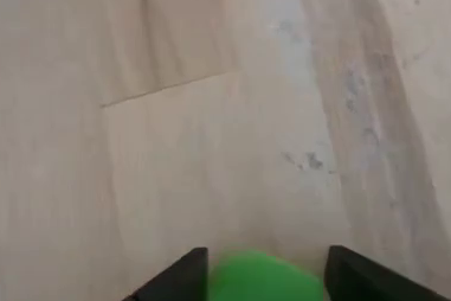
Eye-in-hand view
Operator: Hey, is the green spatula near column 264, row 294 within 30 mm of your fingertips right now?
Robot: yes
